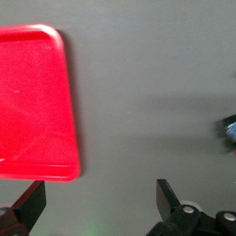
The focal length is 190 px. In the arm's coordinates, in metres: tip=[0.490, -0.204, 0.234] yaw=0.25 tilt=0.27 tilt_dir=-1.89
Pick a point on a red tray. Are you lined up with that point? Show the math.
Red tray: at (13, 98)
Going straight down, the gripper lands at: (125, 113)
Gap right in the image ≈ -0.244 m
Gap up in the image ≈ 0.031 m
Image right, in the arm's axes = (cos(yaw), sin(yaw)) = (cos(0.25), sin(0.25)) = (0.969, 0.247)
Image up, in the arm's axes = (-sin(yaw), cos(yaw)) = (-0.247, 0.969)
Move = gap right × image right + gap up × image up = -0.244 × (0.969, 0.247) + 0.031 × (-0.247, 0.969) = (-0.244, -0.030) m
Target = tip + move = (0.490, -0.204) + (-0.244, -0.030) = (0.246, -0.234) m
Length of the move = √((-0.244)² + (-0.030)²) = 0.246 m
Lined up (within 0.02 m)? 0.246 ≥ 0.02, so no
